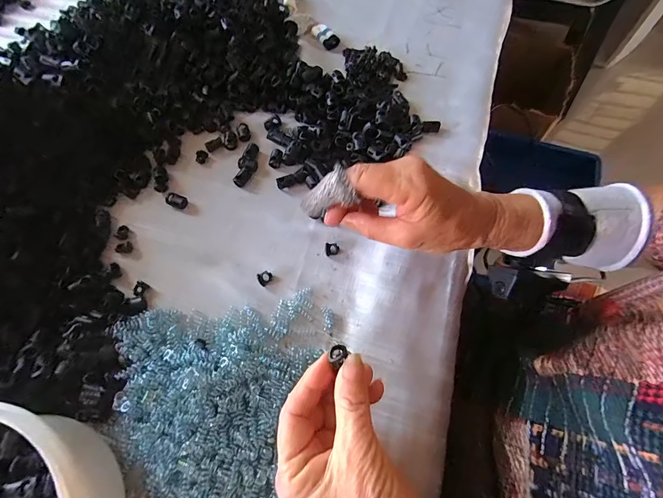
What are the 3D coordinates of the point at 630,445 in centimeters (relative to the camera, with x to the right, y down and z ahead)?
(16.9, 11.1, 19.3)

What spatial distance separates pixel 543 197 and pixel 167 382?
32.7 cm

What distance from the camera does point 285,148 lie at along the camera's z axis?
1.266 ft

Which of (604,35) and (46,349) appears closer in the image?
(46,349)

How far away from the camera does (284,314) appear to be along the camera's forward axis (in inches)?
12.03

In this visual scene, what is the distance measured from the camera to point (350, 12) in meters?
0.469

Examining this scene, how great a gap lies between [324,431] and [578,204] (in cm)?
25.5

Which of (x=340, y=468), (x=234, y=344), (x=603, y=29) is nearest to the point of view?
(x=340, y=468)

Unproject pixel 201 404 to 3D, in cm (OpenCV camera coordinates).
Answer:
(-9.8, 11.6, 25.6)

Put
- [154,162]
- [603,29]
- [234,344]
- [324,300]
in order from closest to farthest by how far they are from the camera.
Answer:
[234,344], [324,300], [154,162], [603,29]

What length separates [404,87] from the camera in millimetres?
412

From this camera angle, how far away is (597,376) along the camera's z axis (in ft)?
0.750

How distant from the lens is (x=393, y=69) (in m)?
0.419

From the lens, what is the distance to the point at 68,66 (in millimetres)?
339

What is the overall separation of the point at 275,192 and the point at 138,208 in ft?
0.466

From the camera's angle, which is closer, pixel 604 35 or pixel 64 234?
pixel 64 234

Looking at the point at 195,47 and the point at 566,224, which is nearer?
the point at 566,224

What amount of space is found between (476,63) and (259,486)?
1.616ft

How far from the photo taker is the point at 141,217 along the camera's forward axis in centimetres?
35.2

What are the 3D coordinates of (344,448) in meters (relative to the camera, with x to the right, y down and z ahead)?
(0.007, 0.114, 0.196)

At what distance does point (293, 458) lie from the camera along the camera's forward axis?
0.659 ft

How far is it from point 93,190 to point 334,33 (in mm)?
348

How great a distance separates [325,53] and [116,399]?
44.0cm
